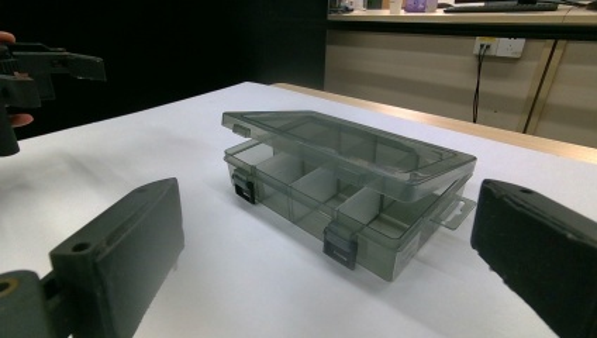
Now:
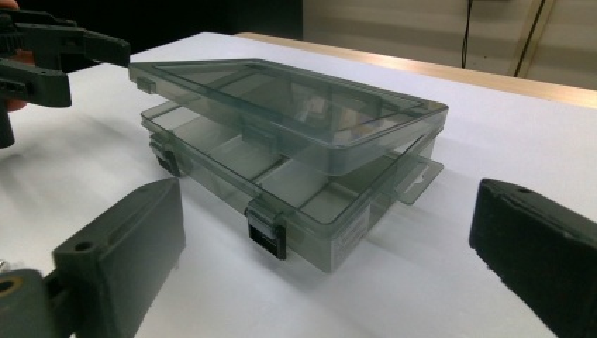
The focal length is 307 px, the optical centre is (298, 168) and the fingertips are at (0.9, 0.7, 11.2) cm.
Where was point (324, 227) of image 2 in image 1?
[393, 241]
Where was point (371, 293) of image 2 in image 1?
[424, 298]
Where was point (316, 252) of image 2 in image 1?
[381, 263]
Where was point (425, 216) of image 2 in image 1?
[461, 243]
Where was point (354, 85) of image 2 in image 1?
[396, 137]
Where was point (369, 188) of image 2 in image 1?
[421, 216]
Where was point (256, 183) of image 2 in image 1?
[335, 208]
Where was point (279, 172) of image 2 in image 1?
[350, 201]
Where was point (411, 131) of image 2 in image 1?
[451, 175]
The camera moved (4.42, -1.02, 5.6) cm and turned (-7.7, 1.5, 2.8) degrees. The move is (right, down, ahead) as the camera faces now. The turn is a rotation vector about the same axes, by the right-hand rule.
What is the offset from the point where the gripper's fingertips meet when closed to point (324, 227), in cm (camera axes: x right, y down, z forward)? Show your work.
Same point in image 1: (393, 241)
Lens distortion: small
Corrected for the turn = (393, 241) rotated by (7.7, -1.5, -2.8) degrees = (385, 194)
Parallax in x = 385 − 324 = 61 px
Pixels from centre = 385 − 298 = 87 px
Depth = (focal length × move right − pixels from centre × move ahead) / parallax = (307 × 4.42 − 87 × 5.6) / 61 = (1356.94 − 487.2) / 61 = 869.74 / 61 = 14.3 cm
Right of the camera = (x − centre x) × depth / focal length = (324 − 298) × 14.3 / 307 = 1.2 cm
Down from the camera = (y − centre y) × depth / focal length = (227 − 168) × 14.3 / 307 = 2.7 cm
Offset = (right, down, depth) − fingertips = (1.2, 2.7, 14.3) − (0.9, 0.7, 11.2) = (0.3, 2.0, 3.1) cm
Would closing now pinch that exact spot? no
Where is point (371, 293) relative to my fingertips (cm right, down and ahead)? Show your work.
Same point in image 1: (424, 298)
Lens distortion: small
Corrected for the turn = (424, 298) rotated by (7.7, -1.5, -2.8) degrees = (414, 245)
Parallax in y = 245 − 293 = -48 px
Pixels from centre = 245 − 168 = 77 px
Depth = (focal length × move down − pixels from centre × move ahead) / parallax = (307 × (-1.02) − 77 × 5.6) / (-48) = (-313.14 − 431.2) / (-48) = -744.34 / (-48) = 15.5 cm
Right of the camera = (x − centre x) × depth / focal length = (371 − 298) × 15.5 / 307 = 3.7 cm
Down from the camera = (y − centre y) × depth / focal length = (293 − 168) × 15.5 / 307 = 6.3 cm
Offset = (right, down, depth) − fingertips = (3.7, 6.3, 15.5) − (0.9, 0.7, 11.2) = (2.8, 5.6, 4.3) cm
Would closing now pinch that exact spot? no
